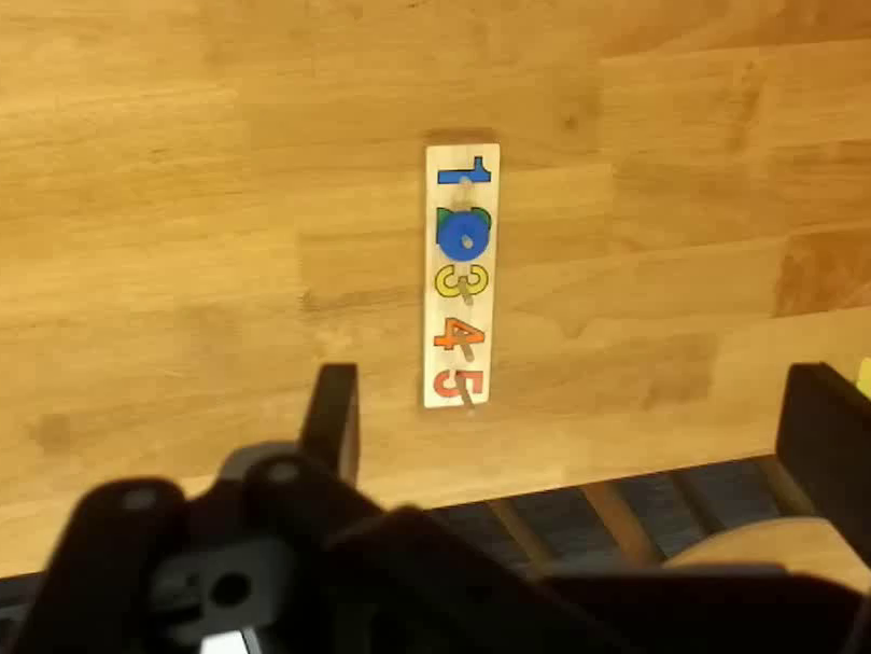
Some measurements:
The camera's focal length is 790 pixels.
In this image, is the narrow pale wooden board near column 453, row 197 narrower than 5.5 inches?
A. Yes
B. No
A
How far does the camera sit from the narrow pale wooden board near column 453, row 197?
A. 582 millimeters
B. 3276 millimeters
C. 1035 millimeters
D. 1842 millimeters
A
